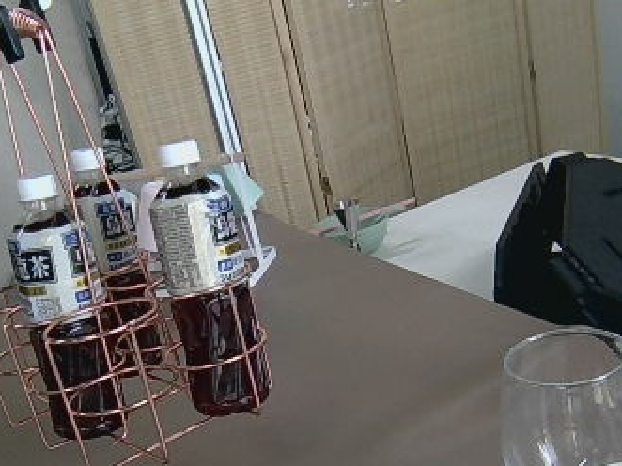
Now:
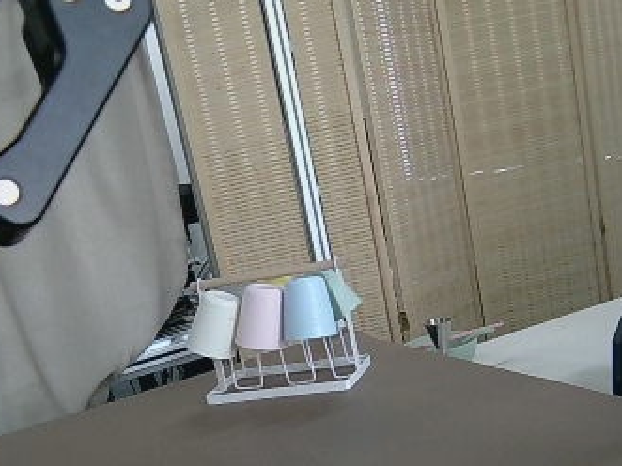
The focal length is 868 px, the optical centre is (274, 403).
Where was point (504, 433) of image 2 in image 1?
[386, 346]
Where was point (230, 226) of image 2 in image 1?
[141, 91]
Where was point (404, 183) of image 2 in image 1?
[323, 36]
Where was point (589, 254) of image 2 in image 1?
[518, 101]
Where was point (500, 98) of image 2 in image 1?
out of view
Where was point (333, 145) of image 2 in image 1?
out of view
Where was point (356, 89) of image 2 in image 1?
out of view
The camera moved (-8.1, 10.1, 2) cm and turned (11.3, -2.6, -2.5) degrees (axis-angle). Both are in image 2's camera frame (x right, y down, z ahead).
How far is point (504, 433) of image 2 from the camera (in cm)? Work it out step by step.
Same point in image 1: (386, 346)
Lens distortion: small
Corrected for the turn = (386, 346) rotated by (-11.3, 2.6, 2.5) degrees = (426, 524)
Shift in y = 524 - 433 = 91 px
Pixels from centre = 524 - 403 = 121 px
Depth = (focal length × move down - pixels from centre × move ahead) / shift = (868 × 10.1 - 121 × 2) / 91 = (8766.8 - 242) / 91 = 8524.8 / 91 = 93.7 cm
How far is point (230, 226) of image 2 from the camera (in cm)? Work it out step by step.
Same point in image 1: (141, 91)
Lens distortion: small
Corrected for the turn = (141, 91) rotated by (-11.3, 2.6, 2.5) degrees = (196, 271)
Shift in y = 271 - 226 = 45 px
Pixels from centre = 271 - 403 = -132 px
Depth = (focal length × move down - pixels from centre × move ahead) / shift = (868 × 10.1 - (-132) × 2) / 45 = (8766.8 - (-264)) / 45 = 9030.8 / 45 = 200.7 cm
